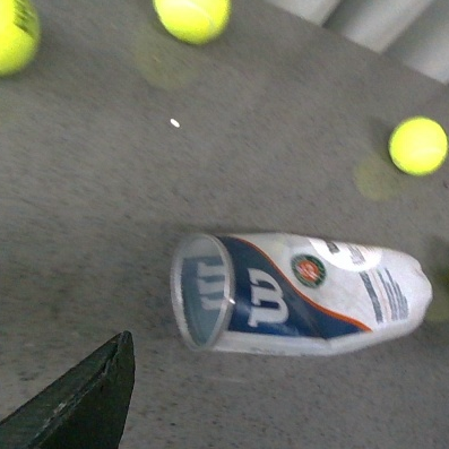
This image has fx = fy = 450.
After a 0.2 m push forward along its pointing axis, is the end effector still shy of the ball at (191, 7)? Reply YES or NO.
YES.
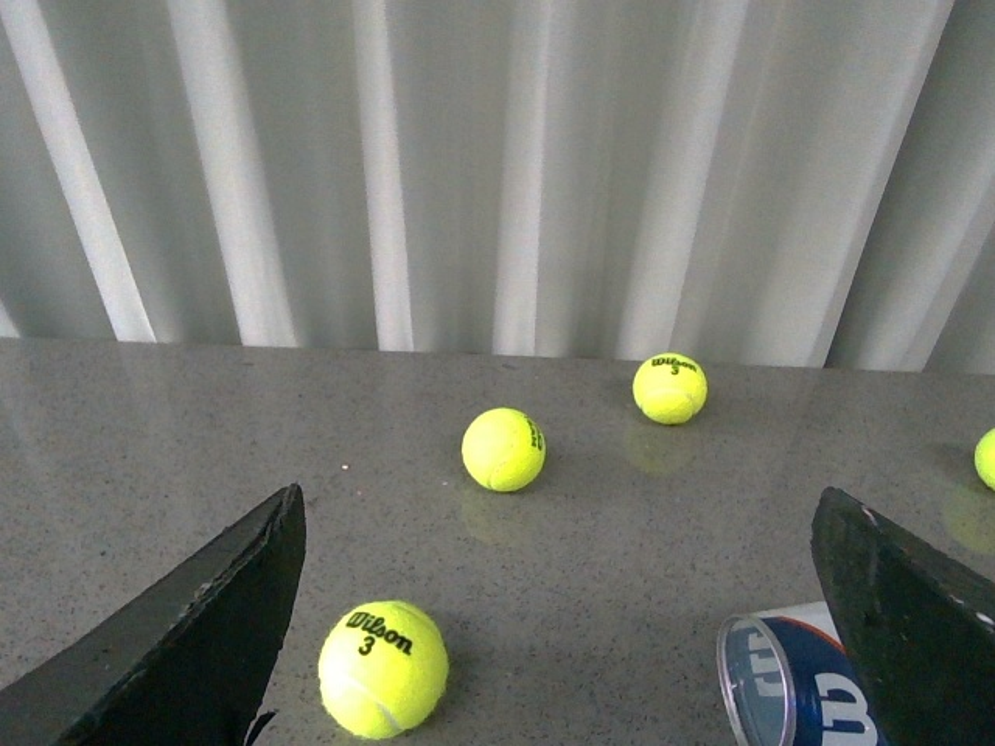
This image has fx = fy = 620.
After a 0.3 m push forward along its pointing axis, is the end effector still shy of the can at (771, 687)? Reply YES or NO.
NO.
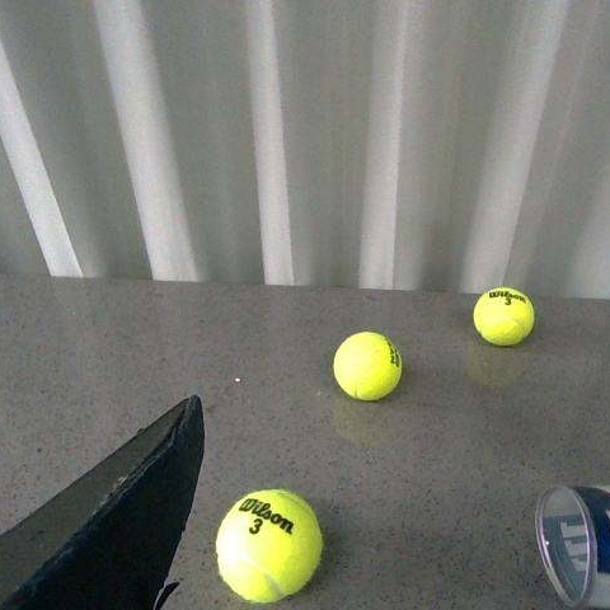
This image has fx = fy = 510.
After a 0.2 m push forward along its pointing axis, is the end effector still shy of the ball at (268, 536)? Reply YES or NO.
NO.
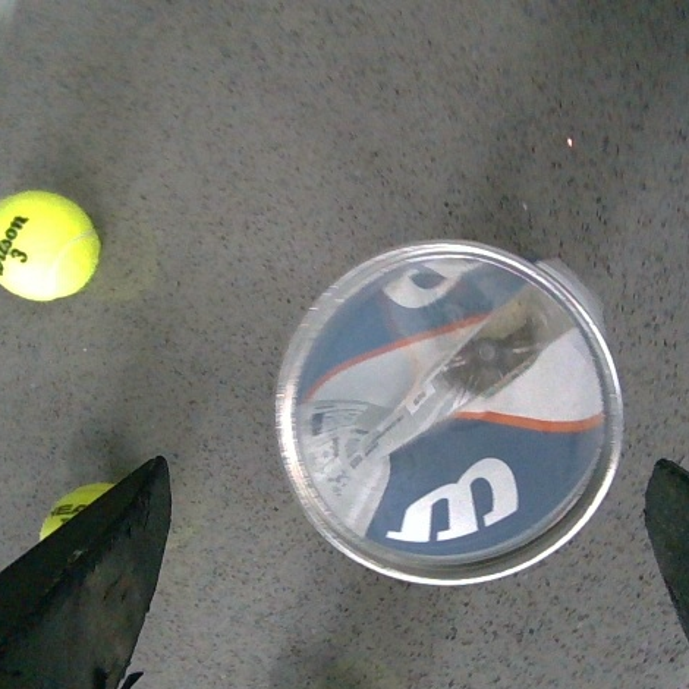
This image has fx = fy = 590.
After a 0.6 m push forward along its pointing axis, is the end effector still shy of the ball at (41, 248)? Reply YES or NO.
NO.
